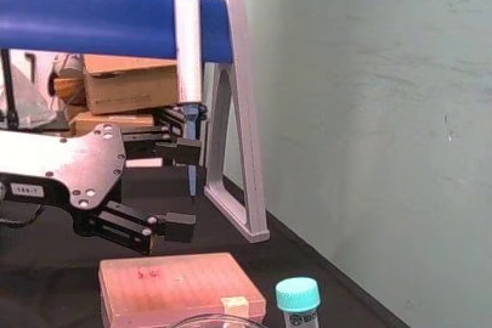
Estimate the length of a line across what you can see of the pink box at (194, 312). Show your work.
Real size ≈ 12.0 cm
Edges: (102, 319), (263, 308)
Apparent size = sqrt((263 - 102)^2 + (319 - 308)^2) = 161 px
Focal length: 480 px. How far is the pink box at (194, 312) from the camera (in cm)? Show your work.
Distance from the camera = focal length * real size / apparent size = 480 * 12.0 / 161 = 35.8 cm
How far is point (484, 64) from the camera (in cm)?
73.4
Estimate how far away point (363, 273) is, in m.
1.04
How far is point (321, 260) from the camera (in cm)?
54.5
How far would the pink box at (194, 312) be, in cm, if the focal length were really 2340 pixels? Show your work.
Distance from the camera = focal length * real size / apparent size = 2340 * 12.0 / 161 = 174.4 cm
